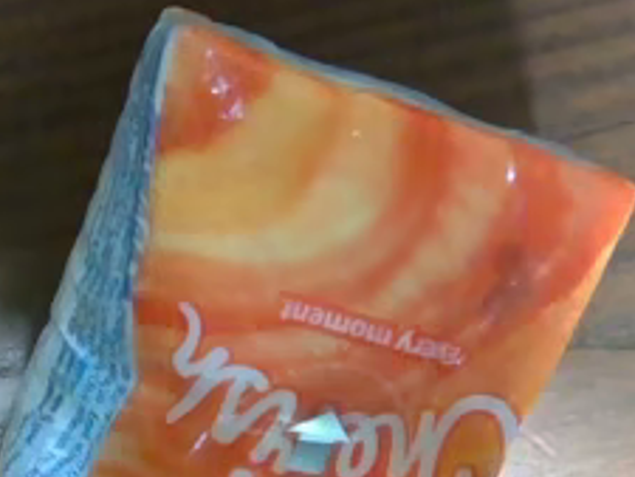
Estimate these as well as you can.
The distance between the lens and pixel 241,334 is 0.087 meters.
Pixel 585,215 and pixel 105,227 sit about 0.047 meters from each other.
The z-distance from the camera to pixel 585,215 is 0.095 meters.
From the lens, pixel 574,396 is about 0.132 meters away.
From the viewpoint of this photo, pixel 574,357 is 0.130 meters away.
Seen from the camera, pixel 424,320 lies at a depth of 0.091 meters.
